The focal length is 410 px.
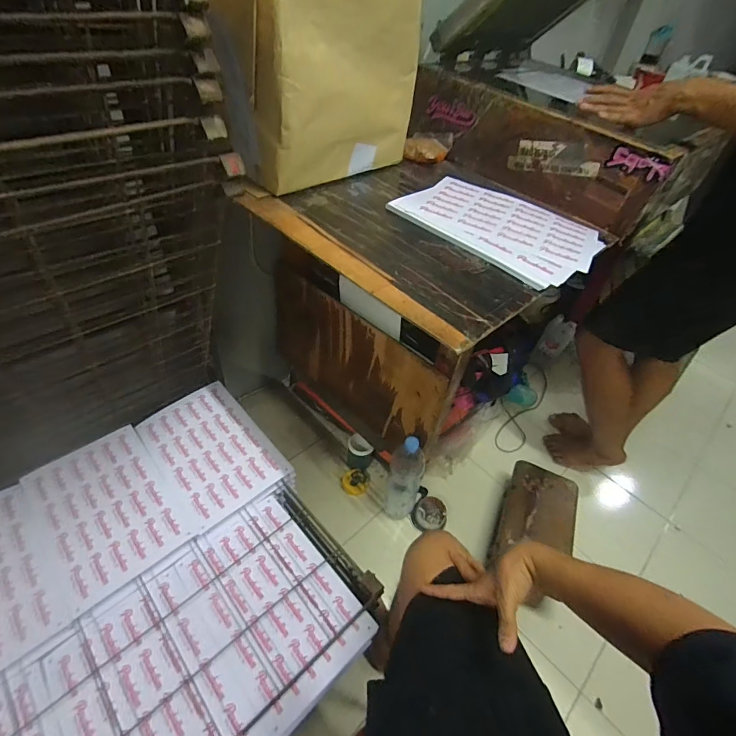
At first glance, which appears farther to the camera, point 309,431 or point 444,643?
point 309,431

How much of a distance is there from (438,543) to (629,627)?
0.894 feet

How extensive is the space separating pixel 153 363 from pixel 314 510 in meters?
0.548

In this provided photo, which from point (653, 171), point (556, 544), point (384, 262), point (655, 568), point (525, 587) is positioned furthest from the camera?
point (655, 568)

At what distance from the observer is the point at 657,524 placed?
1220mm

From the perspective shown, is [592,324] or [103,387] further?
[592,324]

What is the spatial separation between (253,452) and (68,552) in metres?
0.356

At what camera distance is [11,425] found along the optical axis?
736 mm

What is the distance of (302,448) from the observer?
1257mm

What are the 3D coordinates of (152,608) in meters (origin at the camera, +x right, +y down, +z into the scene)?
(-0.366, 0.409, 0.690)

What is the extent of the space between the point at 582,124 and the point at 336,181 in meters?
0.478

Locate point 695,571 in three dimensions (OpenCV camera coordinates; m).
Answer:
(0.903, 0.561, 1.119)

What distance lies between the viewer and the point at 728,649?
343 millimetres

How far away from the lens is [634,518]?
1.261 m

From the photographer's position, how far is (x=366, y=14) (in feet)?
2.125

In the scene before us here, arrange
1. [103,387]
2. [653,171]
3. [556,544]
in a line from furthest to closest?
[556,544] → [103,387] → [653,171]

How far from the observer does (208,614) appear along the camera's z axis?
27.22 inches

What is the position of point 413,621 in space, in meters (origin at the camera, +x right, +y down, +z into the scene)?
(0.061, 0.342, 0.548)

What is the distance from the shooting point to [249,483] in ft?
2.759

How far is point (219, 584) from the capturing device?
725 mm

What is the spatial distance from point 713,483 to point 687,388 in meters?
0.385

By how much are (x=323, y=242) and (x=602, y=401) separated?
905 millimetres

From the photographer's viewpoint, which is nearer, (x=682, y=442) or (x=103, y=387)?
(x=103, y=387)
